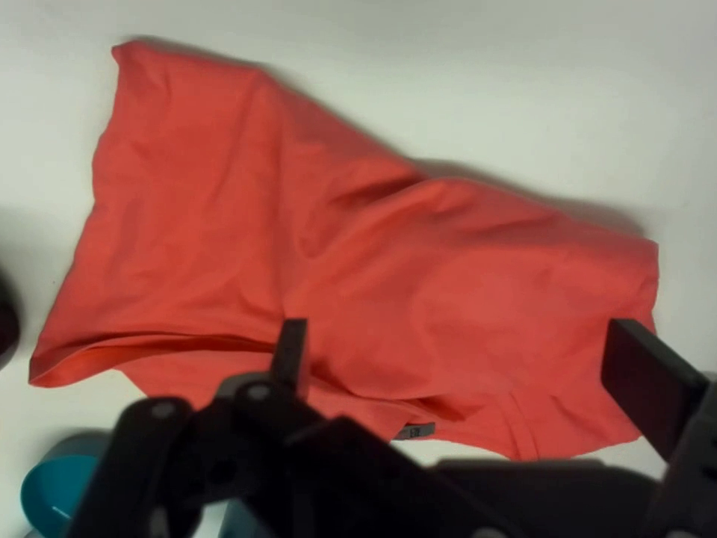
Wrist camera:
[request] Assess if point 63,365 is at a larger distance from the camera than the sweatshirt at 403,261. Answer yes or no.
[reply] Yes.
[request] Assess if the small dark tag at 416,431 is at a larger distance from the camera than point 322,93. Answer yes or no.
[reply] Yes.
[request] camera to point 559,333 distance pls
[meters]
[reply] About 0.374 m.
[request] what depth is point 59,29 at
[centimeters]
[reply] I'd estimate 31.9 cm.
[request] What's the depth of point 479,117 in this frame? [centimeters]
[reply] 33.4 cm or so.
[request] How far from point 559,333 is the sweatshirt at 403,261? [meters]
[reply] The distance is about 0.129 m.
